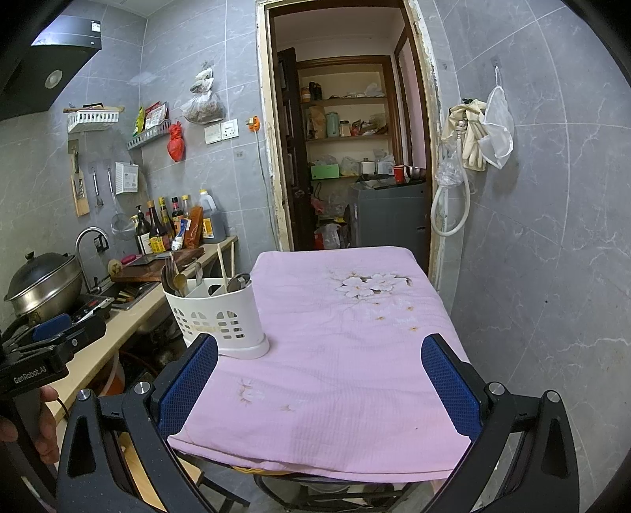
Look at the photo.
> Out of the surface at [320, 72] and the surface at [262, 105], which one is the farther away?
surface at [320, 72]
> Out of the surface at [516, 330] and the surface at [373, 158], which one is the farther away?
surface at [373, 158]
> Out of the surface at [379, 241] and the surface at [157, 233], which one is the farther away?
surface at [379, 241]
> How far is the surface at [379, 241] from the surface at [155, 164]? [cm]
136.6
